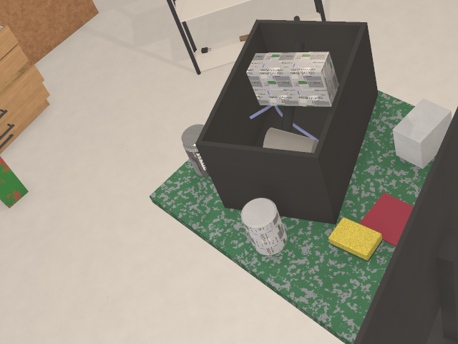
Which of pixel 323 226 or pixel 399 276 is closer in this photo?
pixel 399 276

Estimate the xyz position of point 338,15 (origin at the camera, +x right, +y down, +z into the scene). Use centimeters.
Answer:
(49.3, -70.7, 313.6)

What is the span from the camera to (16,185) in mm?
2901

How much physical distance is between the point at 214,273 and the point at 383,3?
148.6cm

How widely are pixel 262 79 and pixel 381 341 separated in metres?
0.717

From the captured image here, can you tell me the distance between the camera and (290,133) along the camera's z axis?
1414mm

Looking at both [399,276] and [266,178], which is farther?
[266,178]

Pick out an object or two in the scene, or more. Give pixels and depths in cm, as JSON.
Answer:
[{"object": "can", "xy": [264, 226], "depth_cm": 136.8}, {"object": "box", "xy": [421, 132], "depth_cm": 143.2}]

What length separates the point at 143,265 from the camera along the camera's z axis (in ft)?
8.361

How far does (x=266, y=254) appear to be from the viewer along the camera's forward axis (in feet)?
4.732

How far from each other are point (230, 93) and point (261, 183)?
214mm

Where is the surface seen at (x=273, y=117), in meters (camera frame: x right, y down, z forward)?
(0.108, -0.134, 1.695)

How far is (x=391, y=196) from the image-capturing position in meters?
1.460

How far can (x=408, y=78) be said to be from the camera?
277.4 centimetres

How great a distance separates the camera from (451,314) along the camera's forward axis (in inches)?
45.12

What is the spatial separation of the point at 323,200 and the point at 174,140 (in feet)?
5.214

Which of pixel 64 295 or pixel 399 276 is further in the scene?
pixel 64 295

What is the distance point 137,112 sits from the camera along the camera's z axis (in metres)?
3.090
